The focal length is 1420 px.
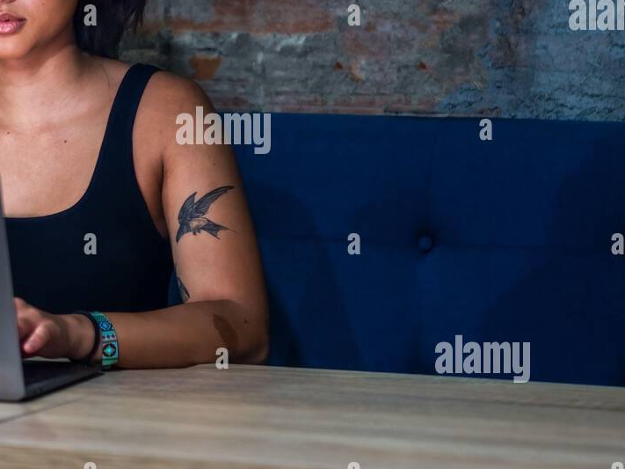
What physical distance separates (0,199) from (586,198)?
949mm

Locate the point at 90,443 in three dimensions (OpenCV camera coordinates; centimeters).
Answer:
(-16, 15, 102)

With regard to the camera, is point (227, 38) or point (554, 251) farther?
point (227, 38)

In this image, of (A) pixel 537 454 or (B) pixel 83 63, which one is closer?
(A) pixel 537 454

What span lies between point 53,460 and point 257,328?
0.62m

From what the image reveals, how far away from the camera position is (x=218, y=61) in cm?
226

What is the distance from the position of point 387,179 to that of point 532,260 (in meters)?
0.22

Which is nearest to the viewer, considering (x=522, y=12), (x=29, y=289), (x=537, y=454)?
(x=537, y=454)

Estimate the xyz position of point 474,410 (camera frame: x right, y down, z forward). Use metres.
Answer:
(0.13, 0.15, 1.20)

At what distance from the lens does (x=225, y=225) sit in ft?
5.51

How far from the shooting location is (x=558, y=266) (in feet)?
6.10

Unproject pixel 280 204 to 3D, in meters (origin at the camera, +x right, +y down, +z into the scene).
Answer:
(-0.04, -0.04, 1.94)

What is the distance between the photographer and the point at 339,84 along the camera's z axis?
2214 mm

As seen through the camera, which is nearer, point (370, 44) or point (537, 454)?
point (537, 454)

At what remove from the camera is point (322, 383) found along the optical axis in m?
1.33

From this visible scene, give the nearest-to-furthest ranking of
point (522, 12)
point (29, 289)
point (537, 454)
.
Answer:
point (537, 454) → point (29, 289) → point (522, 12)

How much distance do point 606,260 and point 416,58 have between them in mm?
493

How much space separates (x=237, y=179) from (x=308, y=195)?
22cm

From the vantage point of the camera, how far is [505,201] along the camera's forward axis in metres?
1.87

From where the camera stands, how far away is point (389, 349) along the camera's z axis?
1.91m

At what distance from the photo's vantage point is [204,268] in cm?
165

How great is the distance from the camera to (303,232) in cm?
193

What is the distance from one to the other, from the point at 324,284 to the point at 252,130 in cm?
23
